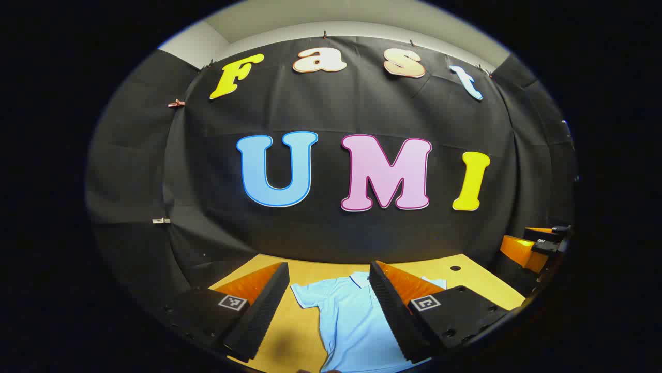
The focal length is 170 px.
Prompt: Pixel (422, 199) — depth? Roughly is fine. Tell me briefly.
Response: Estimated at 0.59 m.

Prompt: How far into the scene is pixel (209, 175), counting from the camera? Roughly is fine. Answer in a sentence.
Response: It's roughly 0.59 m from the lens.

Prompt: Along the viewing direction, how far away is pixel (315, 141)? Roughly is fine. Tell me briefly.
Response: Roughly 0.57 m.

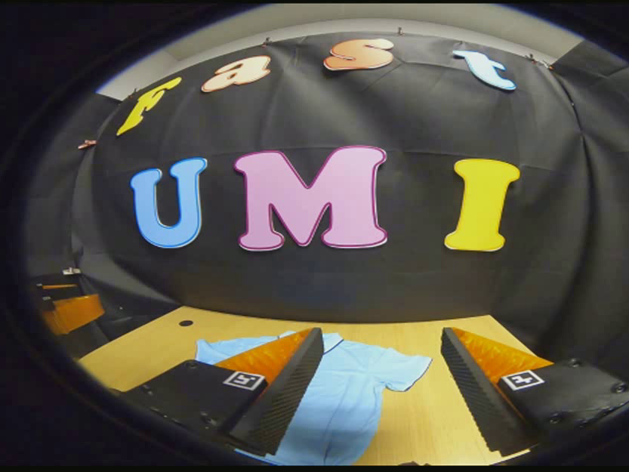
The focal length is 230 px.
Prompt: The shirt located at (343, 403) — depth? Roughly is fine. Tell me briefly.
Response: Estimated at 0.33 m.

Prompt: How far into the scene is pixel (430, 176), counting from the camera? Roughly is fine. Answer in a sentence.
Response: It's roughly 0.48 m from the lens.

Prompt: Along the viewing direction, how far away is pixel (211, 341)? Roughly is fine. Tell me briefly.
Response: Roughly 0.59 m.

